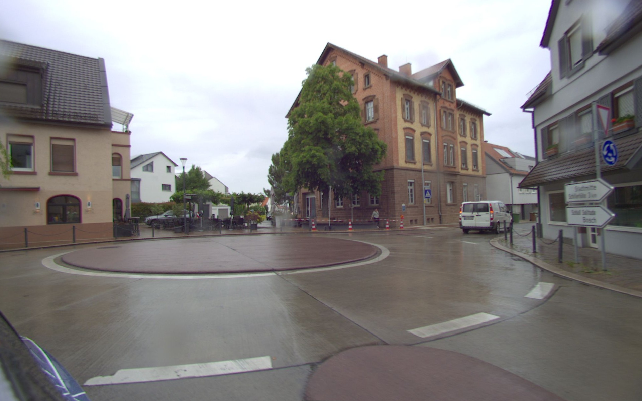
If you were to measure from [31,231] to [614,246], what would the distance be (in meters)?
25.1

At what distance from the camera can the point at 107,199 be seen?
1993 cm

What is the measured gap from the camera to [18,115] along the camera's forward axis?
17502 millimetres

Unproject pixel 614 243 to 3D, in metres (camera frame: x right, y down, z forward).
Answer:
(8.47, 1.22, 9.46)

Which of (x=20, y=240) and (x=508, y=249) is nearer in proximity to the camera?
(x=508, y=249)

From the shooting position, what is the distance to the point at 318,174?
77.9ft

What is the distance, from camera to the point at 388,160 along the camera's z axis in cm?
2789

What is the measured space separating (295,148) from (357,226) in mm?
7572

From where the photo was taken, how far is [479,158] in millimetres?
39010

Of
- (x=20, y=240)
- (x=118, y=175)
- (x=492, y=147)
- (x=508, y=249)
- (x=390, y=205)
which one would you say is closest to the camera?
(x=508, y=249)

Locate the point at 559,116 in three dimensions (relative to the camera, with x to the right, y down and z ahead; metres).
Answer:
(8.91, -2.96, 12.22)

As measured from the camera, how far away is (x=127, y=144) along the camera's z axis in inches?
966

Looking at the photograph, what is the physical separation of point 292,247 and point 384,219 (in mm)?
17030

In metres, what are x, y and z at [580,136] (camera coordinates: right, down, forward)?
(8.43, -1.95, 10.63)

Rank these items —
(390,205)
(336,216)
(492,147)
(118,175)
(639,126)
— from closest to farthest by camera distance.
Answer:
(639,126)
(118,175)
(390,205)
(336,216)
(492,147)

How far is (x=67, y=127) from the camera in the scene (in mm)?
18759

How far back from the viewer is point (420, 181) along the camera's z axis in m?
29.9

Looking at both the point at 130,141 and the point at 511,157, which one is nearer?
the point at 130,141

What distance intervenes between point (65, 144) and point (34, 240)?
5385 mm

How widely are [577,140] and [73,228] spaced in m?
21.7

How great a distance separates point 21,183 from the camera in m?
17.7

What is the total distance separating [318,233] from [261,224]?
23.4ft

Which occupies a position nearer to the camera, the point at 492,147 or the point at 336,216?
the point at 336,216
